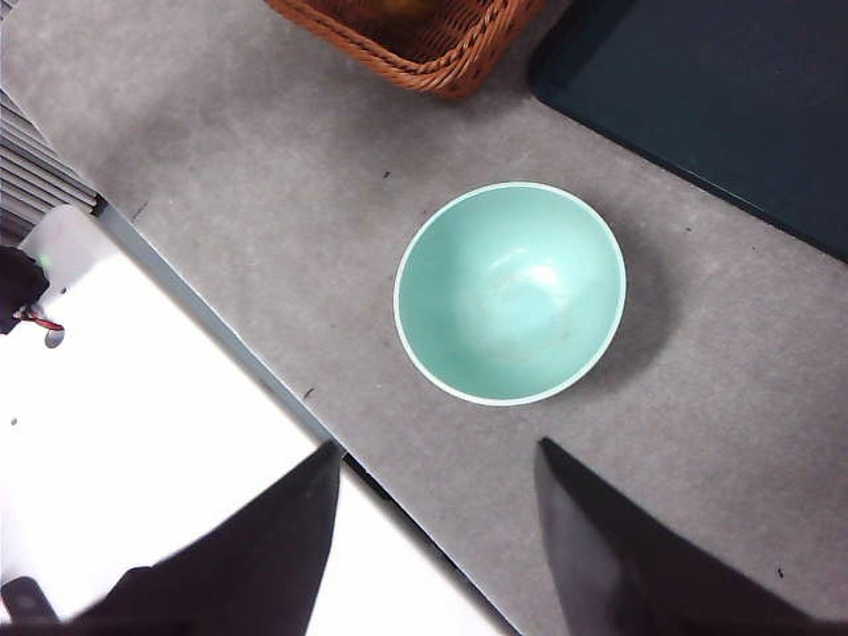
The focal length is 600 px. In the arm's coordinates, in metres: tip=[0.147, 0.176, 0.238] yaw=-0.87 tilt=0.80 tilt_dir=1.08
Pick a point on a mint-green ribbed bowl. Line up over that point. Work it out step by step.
Mint-green ribbed bowl: at (510, 293)
Spot straight below the gripper: (579, 512)
Error right in the picture ~ -0.030 m
Error up in the picture ~ 0.126 m
Picture right, in the arm's axes = (cos(yaw), sin(yaw)) = (cos(-0.87), sin(-0.87)) = (0.645, -0.764)
Picture up, in the arm's axes = (-sin(yaw), cos(yaw)) = (0.764, 0.645)
Move = error right * picture right + error up * picture up = -0.030 * (0.645, -0.764) + 0.126 * (0.764, 0.645) = (0.077, 0.104) m
New position = tip + move = (0.147, 0.176) + (0.077, 0.104) = (0.224, 0.280) m
Length of the move = sqrt(0.077**2 + 0.104**2) = 0.129 m
Lined up before moving (within 0.02 m)? 0.129 >= 0.02, so no
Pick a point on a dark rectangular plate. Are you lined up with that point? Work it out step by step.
Dark rectangular plate: at (716, 107)
Spot straight below the gripper: (579, 512)
Error right in the picture ~ 0.097 m
Error up in the picture ~ 0.226 m
Picture right, in the arm's axes = (cos(yaw), sin(yaw)) = (cos(-0.87), sin(-0.87)) = (0.645, -0.764)
Picture up, in the arm's axes = (-sin(yaw), cos(yaw)) = (0.764, 0.645)
Move = error right * picture right + error up * picture up = 0.097 * (0.645, -0.764) + 0.226 * (0.764, 0.645) = (0.235, 0.072) m
New position = tip + move = (0.147, 0.176) + (0.235, 0.072) = (0.382, 0.248) m
Length of the move = sqrt(0.235**2 + 0.072**2) = 0.246 m
Lined up (within 0.02 m)? 0.246 >= 0.02, so no
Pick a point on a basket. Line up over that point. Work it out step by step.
Basket: at (424, 40)
Spot straight below the gripper: (579, 512)
Error right in the picture ~ -0.084 m
Error up in the picture ~ 0.324 m
Picture right, in the arm's axes = (cos(yaw), sin(yaw)) = (cos(-0.87), sin(-0.87)) = (0.645, -0.764)
Picture up, in the arm's axes = (-sin(yaw), cos(yaw)) = (0.764, 0.645)
Move = error right * picture right + error up * picture up = -0.084 * (0.645, -0.764) + 0.324 * (0.764, 0.645) = (0.193, 0.273) m
New position = tip + move = (0.147, 0.176) + (0.193, 0.273) = (0.340, 0.449) m
Length of the move = sqrt(0.193**2 + 0.273**2) = 0.334 m
Lined up before moving (within 0.02 m)? 0.334 >= 0.02, so no
